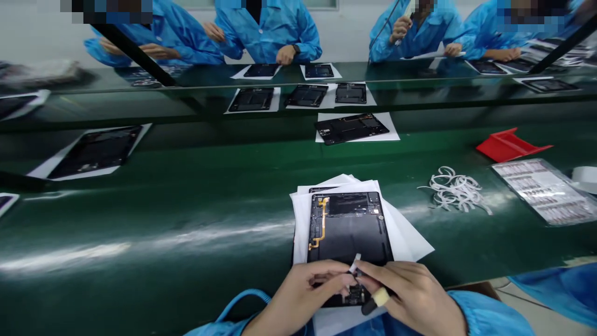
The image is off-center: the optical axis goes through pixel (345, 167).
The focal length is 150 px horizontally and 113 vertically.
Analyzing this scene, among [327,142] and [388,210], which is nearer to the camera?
[388,210]

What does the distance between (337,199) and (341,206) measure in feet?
0.076

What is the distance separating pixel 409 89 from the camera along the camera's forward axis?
3.071 ft

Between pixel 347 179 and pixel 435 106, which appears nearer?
pixel 347 179

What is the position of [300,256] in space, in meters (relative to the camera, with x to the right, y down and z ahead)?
(-0.084, 0.224, 0.275)

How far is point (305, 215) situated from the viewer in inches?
12.24

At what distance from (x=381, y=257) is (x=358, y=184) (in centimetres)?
19.0

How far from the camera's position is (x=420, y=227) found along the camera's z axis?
0.319 meters

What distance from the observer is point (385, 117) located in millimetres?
566

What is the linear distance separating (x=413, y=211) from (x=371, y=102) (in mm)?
592

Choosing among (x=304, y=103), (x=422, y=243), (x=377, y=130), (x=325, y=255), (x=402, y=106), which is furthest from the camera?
(x=402, y=106)

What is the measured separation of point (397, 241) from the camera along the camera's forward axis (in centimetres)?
28.7

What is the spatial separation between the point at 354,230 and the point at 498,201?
0.372 m

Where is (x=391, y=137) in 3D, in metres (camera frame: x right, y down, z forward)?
(0.159, -0.132, 0.493)

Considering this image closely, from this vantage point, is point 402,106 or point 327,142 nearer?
point 327,142

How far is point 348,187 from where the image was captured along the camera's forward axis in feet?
1.157

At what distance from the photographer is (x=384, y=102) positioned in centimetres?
97.1

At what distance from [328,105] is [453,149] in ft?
1.687

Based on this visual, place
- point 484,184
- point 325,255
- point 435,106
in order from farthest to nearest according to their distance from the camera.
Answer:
point 435,106, point 484,184, point 325,255

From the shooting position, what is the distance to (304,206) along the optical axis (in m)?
0.322

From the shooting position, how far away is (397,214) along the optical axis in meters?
0.326

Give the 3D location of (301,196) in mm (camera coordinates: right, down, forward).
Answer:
(-100, 90, 339)

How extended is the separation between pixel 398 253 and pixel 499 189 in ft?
1.173
